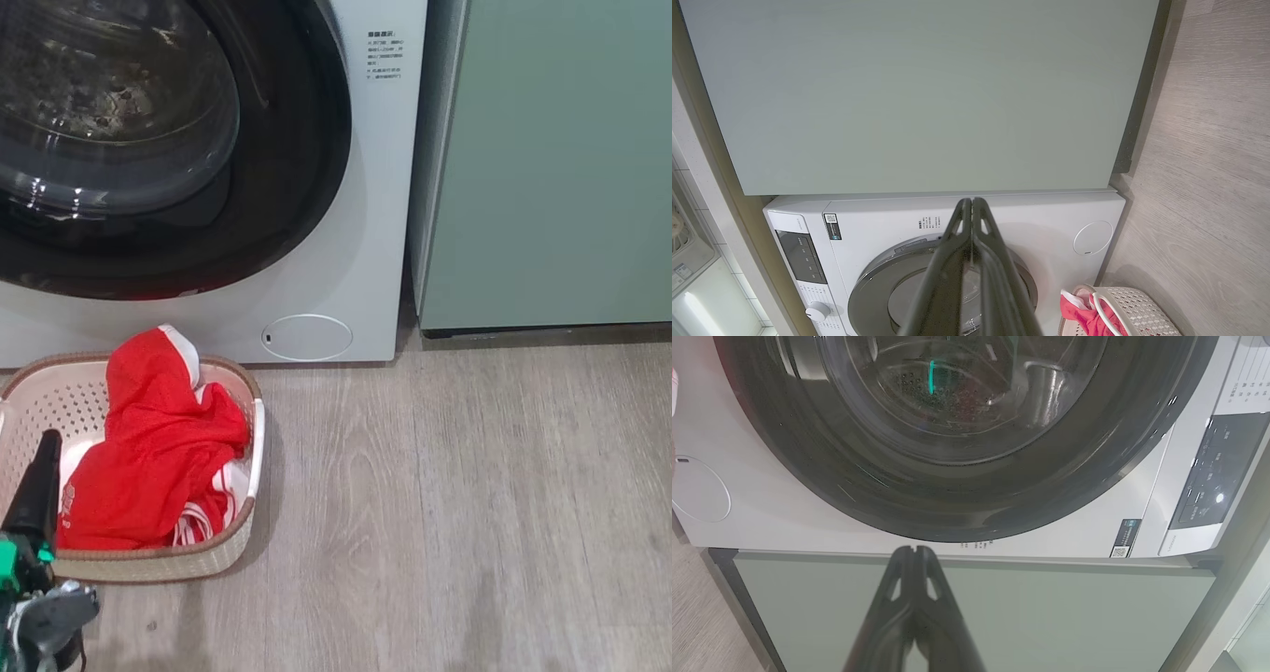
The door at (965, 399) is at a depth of 45 cm.
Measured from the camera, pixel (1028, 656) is 68 cm away.
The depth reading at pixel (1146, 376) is 38 cm.
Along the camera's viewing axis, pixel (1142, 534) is 52 cm out.
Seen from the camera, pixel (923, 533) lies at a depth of 46 cm.
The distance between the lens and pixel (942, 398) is 45 cm.
